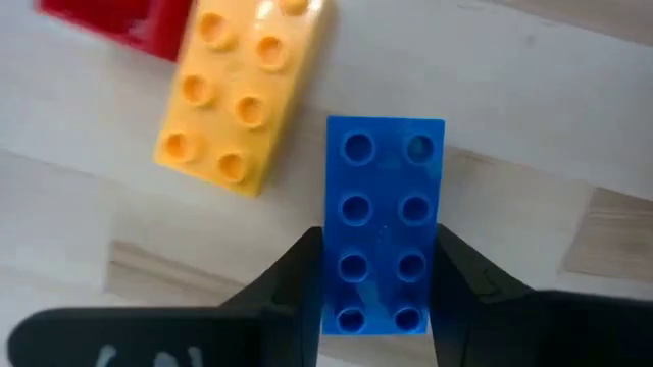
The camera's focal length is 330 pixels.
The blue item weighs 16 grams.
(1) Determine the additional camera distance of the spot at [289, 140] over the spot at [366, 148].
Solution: 0.031 metres
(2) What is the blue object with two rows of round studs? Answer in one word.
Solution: Brick
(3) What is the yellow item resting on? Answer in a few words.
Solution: A light wooden surface
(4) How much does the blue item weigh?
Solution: 16 grams
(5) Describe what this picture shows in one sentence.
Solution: A black gripper holds a blue toy brick above a light wooden surface, with a yellow brick and part of a red object nearby.
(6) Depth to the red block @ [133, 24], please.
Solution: 0.101 metres
